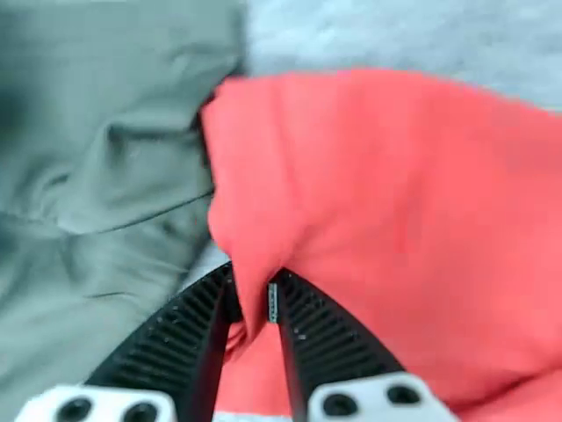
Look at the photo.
Looking at this photo, what's the depth of the red shirt at pixel <396, 221>? 14.9 centimetres
What's the camera depth reading for the surface at <512, 297>? 14.6 centimetres
Which one is farther, camera-wise: the surface at <181, 362> or the surface at <349, 210>? the surface at <349, 210>
Based on this photo, what's the distance between the red shirt at pixel <396, 221> and the surface at <331, 68>? 6.2 centimetres
